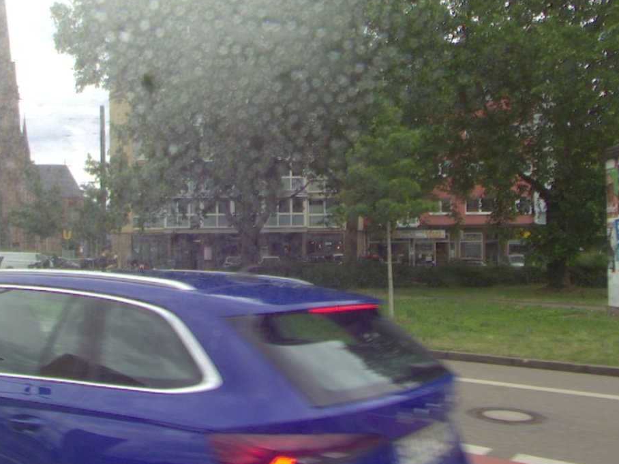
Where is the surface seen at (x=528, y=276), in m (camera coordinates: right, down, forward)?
(9.97, 2.01, 32.44)

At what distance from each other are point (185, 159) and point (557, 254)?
21.7m

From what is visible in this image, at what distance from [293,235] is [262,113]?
25.1 meters

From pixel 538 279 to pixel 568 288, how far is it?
332 centimetres

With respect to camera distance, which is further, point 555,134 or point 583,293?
point 583,293

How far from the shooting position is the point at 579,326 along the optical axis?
16323 mm

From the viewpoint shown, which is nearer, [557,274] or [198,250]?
[557,274]

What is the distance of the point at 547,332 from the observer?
15.1m

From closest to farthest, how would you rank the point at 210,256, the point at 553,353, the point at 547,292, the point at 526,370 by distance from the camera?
the point at 526,370 → the point at 553,353 → the point at 547,292 → the point at 210,256

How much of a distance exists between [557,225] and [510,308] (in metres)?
7.40

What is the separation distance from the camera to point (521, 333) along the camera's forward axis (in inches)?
569

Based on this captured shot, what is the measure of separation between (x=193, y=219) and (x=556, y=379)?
36983mm

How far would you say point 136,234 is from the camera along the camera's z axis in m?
42.5

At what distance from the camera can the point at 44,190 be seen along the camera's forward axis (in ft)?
99.8

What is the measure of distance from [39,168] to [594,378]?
1065 inches

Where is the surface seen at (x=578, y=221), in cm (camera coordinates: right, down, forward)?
(1007, -38, 2698)

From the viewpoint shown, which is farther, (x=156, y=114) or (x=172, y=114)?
(x=156, y=114)

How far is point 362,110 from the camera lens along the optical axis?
28.1 meters

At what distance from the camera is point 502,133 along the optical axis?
83.2 ft

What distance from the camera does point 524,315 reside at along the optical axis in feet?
62.3

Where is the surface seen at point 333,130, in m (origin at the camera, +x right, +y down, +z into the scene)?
(1.14, -5.12, 35.70)

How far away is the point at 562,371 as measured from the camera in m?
10.1

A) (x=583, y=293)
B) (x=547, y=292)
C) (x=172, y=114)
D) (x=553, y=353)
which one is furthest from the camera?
(x=172, y=114)
